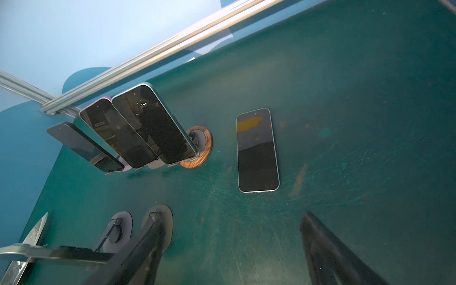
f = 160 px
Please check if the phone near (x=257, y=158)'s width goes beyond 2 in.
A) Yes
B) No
A

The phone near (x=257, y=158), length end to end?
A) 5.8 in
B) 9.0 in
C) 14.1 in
A

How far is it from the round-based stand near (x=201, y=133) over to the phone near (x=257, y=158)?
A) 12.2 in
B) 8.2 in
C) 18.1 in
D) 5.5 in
D

